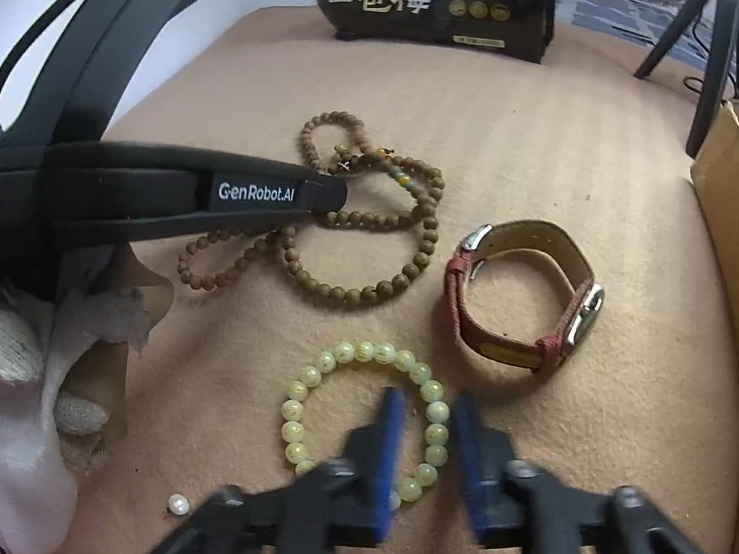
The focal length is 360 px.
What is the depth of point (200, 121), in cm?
24.0
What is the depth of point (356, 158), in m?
0.186
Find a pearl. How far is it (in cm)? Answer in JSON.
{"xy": [436, 411], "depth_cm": 11.5}
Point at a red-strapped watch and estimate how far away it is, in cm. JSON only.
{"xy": [550, 351], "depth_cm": 10.9}
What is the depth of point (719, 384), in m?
0.113
